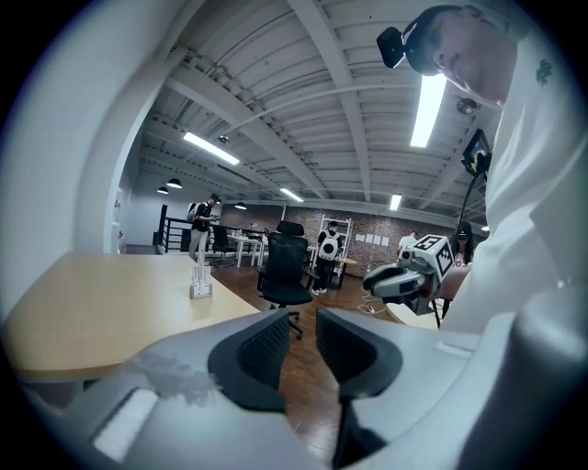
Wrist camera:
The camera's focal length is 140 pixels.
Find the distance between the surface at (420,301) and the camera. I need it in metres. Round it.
About 0.19 m
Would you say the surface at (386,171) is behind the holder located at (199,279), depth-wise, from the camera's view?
Yep
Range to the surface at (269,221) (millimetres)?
About 5255 mm
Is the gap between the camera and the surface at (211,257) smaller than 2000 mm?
Nope
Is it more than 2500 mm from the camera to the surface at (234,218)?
Yep
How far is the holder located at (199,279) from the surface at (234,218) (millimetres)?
About 5761 mm
